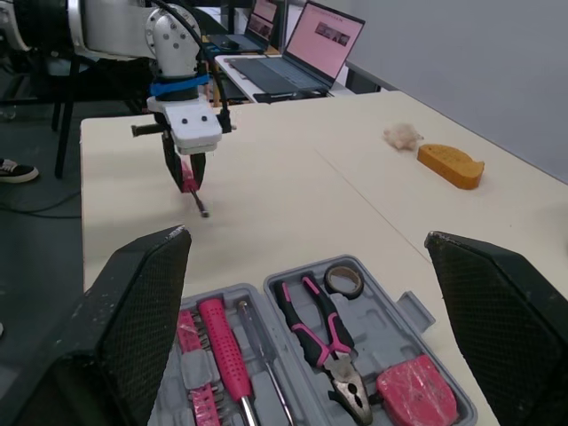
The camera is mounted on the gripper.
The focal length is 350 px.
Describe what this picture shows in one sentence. An open grey tool case with pink and black tools lies on a pale table between two black gripper fingers, while a white robot arm holds a small pink-handled item and laptops stand in the background.
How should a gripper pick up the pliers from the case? Grip them firmly around the handles near the pivot and lift straight up out of the case.
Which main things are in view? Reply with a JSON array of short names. ["robot arm", "laptops", "tool case", "pliers", "pink-handled screwdriver", "roll of tape", "yellow-orange block", "table", "black gripper fingers"]
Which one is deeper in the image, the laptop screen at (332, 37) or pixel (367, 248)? the laptop screen at (332, 37)
